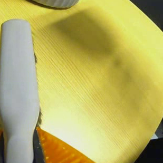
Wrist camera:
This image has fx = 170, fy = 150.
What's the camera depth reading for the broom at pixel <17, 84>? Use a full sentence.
Judging by eye, the broom at pixel <17, 84> is 12.7 centimeters from the camera.

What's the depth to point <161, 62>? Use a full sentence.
Relative to the camera, point <161, 62> sits at a depth of 49.8 centimeters.

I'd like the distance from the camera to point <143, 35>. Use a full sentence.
The distance from the camera to point <143, 35> is 51.8 centimeters.

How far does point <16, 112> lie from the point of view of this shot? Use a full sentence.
The camera sees point <16, 112> at a depth of 11.6 centimeters.

